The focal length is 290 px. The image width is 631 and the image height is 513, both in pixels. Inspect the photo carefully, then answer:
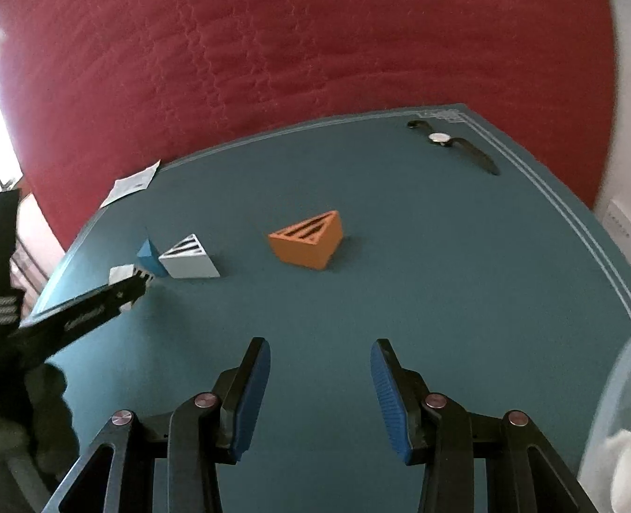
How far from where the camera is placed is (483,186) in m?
0.264

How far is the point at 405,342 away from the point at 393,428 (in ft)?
0.325

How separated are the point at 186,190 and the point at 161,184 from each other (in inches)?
3.92

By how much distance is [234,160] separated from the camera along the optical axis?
0.441 metres

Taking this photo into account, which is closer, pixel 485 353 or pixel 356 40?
pixel 485 353

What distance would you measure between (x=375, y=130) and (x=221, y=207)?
25.9cm

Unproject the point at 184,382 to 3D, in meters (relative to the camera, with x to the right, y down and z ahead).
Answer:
(-0.092, 0.087, 0.175)

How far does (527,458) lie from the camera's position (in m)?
0.044

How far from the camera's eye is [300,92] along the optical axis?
465 mm

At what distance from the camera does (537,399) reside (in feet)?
0.378

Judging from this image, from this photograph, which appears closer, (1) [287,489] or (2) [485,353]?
(1) [287,489]

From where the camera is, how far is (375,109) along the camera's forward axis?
482 mm

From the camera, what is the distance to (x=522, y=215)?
0.729ft

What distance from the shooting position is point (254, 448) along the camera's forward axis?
0.446 feet

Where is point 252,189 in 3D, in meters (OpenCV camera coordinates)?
(-0.079, -0.084, 0.350)

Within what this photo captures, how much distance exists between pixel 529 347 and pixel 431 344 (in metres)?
0.069

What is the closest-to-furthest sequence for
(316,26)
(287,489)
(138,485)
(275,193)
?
(138,485) < (287,489) < (275,193) < (316,26)

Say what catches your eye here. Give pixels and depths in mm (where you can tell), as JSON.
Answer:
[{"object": "clear plastic tub", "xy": [621, 396]}, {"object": "wristwatch", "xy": [450, 141], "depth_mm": 330}, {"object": "white block", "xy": [120, 275], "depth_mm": 212}, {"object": "orange wedge", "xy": [308, 243], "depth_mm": 208}]
